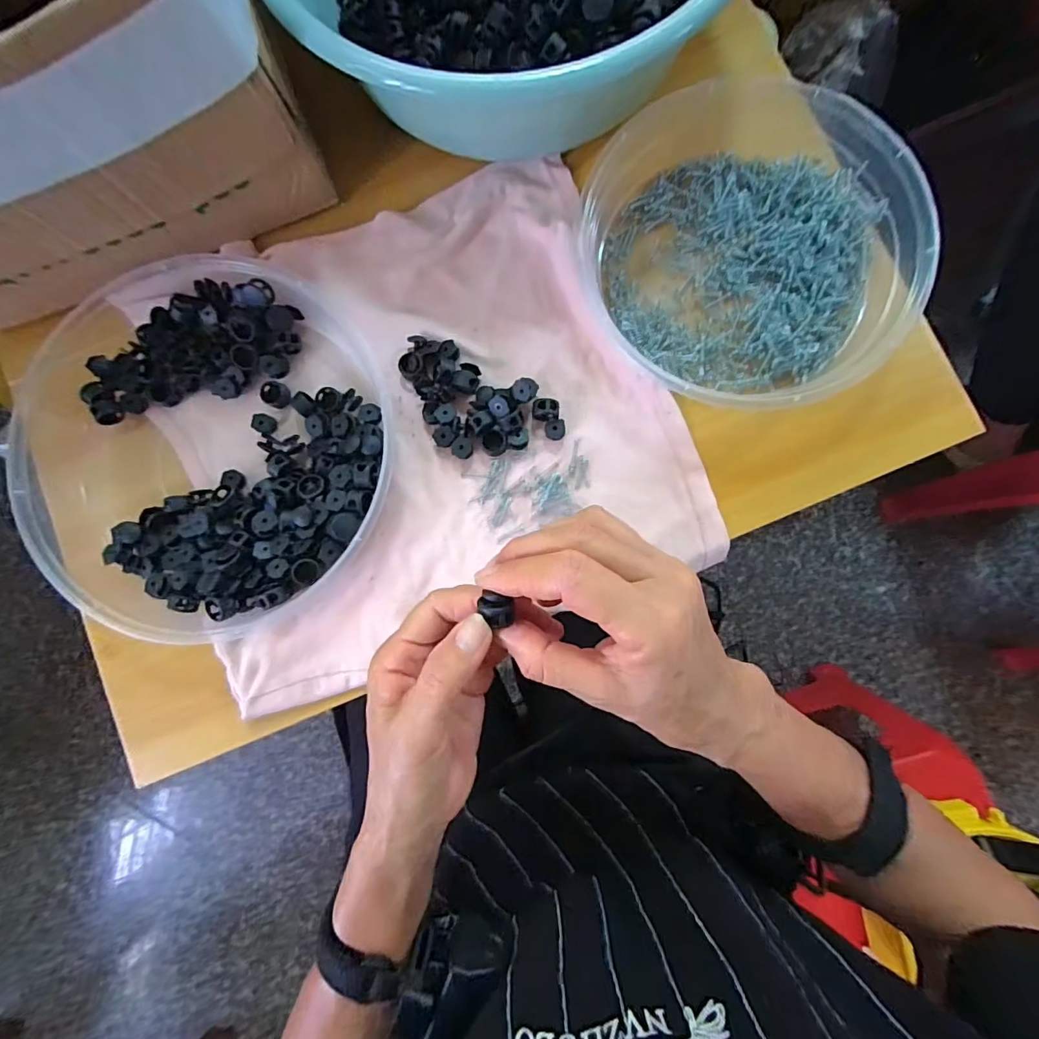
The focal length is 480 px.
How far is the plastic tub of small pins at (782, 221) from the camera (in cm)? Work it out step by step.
Opposite edges: (580, 242), (941, 242)
Actual span: about 22.6 cm
Span in the image = 941 - 580 = 361 px
Depth = focal length * actual span / span in the image = 480 * 22.6 / 361 = 30.0 cm
